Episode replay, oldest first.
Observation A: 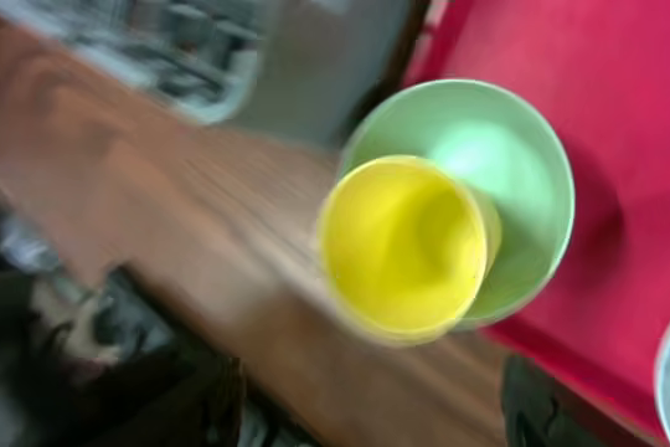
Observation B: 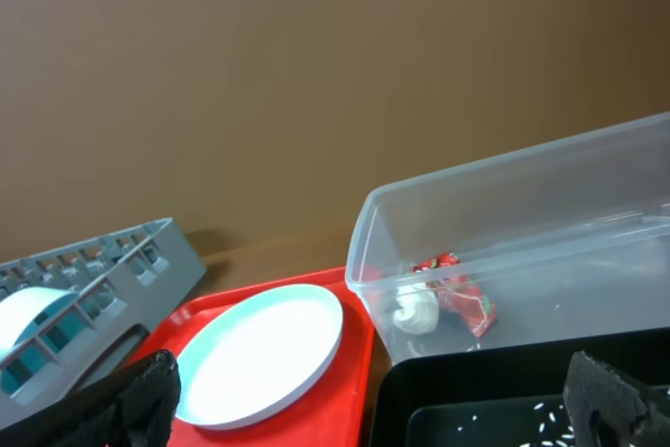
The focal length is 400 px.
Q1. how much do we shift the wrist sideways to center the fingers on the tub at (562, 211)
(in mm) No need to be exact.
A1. right 198

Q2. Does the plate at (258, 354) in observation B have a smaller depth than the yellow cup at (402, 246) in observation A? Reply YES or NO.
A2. NO.

